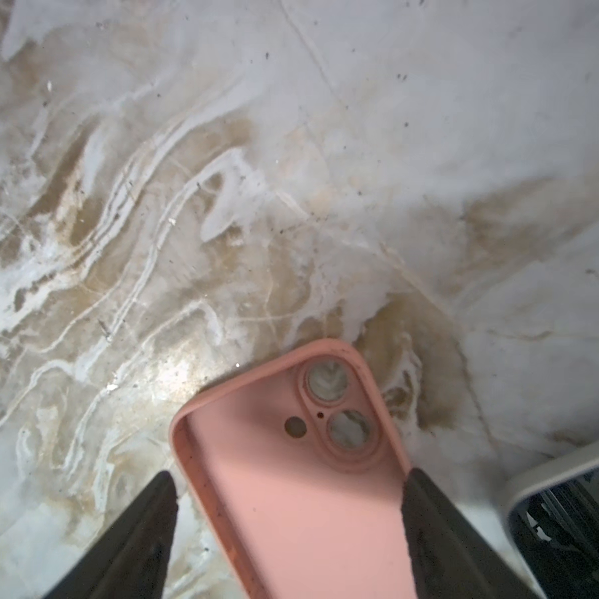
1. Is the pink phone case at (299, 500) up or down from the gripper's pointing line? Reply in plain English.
In the gripper frame, pointing straight at the pink phone case at (299, 500) requires the gripper to move down.
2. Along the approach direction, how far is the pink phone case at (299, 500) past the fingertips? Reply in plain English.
The pink phone case at (299, 500) lies ahead of the gripper tips, along the gripper axis, by 1.5 centimeters.
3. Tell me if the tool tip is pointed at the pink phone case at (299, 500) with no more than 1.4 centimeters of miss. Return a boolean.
False
